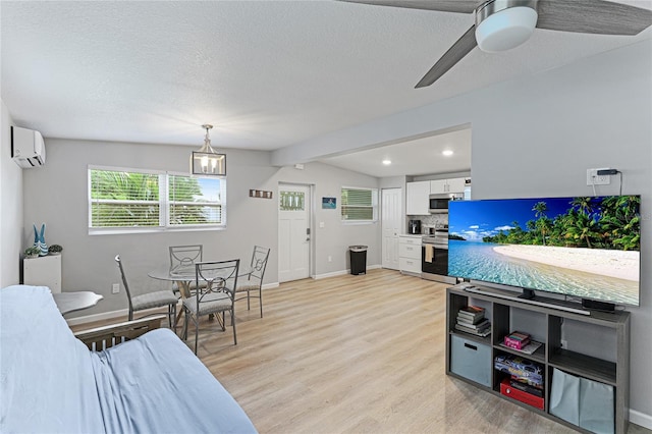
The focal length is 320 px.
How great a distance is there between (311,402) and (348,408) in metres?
0.28

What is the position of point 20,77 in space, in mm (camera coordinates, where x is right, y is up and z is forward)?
(-2158, 983, 2283)

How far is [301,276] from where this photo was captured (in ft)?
21.4

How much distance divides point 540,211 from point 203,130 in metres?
3.57

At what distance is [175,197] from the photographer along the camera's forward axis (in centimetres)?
487

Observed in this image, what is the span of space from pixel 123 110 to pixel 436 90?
9.49 ft

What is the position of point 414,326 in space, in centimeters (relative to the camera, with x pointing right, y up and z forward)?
(107, -133, 393)

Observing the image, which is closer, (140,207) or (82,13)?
(82,13)

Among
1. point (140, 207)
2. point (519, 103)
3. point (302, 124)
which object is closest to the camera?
point (519, 103)

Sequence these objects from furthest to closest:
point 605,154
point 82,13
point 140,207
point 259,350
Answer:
point 140,207 → point 259,350 → point 605,154 → point 82,13

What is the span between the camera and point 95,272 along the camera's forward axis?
4207 mm

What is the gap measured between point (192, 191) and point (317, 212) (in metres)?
2.48

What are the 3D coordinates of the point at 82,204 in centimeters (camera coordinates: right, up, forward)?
(-314, 16, 415)

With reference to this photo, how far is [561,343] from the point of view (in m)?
2.37

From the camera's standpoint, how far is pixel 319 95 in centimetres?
286

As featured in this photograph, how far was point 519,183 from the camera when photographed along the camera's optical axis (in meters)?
2.57

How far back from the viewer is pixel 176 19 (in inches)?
66.1

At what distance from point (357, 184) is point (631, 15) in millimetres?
6097

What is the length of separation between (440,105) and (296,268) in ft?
14.1

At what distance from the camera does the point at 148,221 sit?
15.2 feet

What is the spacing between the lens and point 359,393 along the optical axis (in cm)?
249

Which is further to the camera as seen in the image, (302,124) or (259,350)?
(302,124)

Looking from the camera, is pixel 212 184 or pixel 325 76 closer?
pixel 325 76
